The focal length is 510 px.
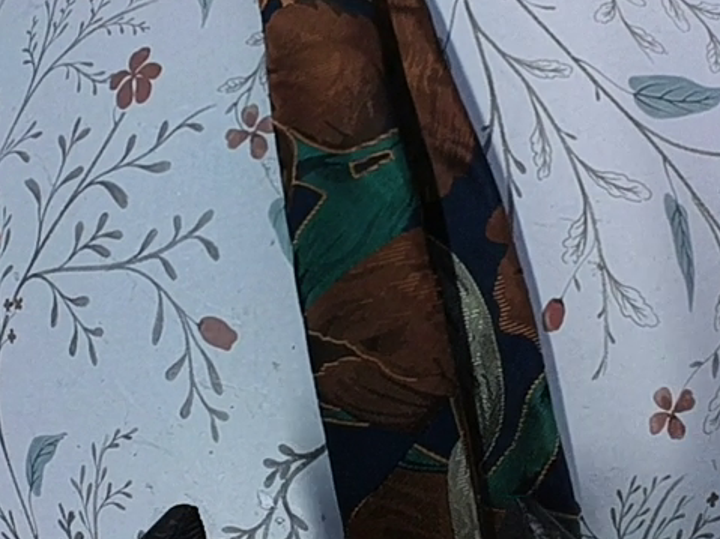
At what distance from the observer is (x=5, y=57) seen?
0.495 feet

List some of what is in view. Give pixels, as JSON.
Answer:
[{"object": "tie", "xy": [358, 207]}]

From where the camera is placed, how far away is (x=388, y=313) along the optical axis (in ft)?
0.358

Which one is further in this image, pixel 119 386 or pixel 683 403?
pixel 119 386

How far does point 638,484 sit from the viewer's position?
0.363 feet

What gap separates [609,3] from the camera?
122 mm

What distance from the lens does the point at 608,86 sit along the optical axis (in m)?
0.120

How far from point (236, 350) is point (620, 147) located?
0.368 feet

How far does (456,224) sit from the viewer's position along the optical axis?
11.3 centimetres

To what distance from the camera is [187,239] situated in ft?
0.435

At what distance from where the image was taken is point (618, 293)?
0.116 meters

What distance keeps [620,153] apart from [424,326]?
0.069 m

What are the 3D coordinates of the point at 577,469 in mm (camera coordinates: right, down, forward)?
(55, 50, 114)

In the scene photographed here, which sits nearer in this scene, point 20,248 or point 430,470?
point 430,470

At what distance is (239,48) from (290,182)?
2.00 inches

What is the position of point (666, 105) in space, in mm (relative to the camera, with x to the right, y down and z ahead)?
(84, -44, 118)

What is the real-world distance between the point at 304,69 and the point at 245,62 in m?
0.026

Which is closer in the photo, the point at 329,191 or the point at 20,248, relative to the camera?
the point at 329,191
